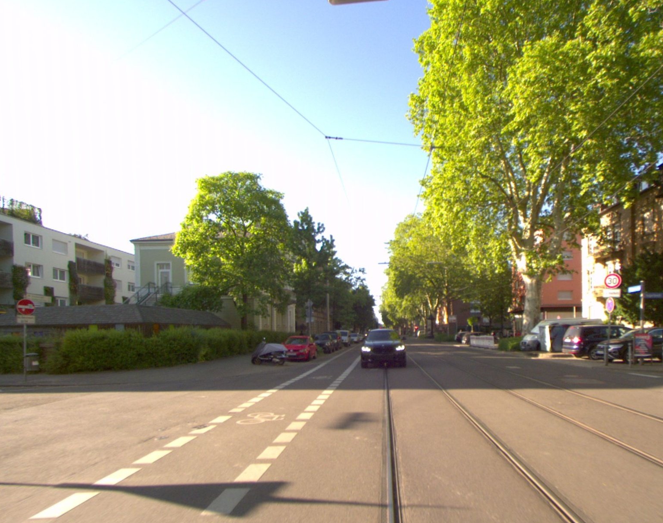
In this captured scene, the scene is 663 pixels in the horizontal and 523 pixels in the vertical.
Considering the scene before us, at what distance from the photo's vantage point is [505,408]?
7.30 metres

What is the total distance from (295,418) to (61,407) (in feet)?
21.5

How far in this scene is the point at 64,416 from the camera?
29.4 feet

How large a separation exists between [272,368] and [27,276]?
1255 inches

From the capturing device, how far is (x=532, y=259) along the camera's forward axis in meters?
27.8

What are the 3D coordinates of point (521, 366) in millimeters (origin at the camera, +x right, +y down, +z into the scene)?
(8591, 4624, 16211)

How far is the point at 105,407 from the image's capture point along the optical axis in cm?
976

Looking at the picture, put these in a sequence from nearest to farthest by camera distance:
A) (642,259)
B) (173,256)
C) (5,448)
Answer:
(5,448) → (642,259) → (173,256)

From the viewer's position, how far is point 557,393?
895cm

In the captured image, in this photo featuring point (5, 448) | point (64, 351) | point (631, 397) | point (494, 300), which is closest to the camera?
point (5, 448)

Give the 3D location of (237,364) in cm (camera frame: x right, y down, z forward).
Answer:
(-458, 527, 1996)

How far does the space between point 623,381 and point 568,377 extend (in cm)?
166

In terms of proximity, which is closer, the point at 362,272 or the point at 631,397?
the point at 631,397

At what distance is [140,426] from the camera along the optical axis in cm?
758

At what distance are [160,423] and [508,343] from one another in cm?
2515

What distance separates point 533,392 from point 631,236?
3271cm

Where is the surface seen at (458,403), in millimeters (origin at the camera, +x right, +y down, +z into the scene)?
(2883, 3162, 8155)

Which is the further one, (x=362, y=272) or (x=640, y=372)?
(x=362, y=272)

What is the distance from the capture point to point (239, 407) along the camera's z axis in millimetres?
8956

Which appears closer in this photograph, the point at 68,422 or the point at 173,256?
the point at 68,422

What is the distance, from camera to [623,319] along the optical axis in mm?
28239

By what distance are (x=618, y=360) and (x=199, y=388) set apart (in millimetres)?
16558

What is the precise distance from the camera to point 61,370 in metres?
17.2
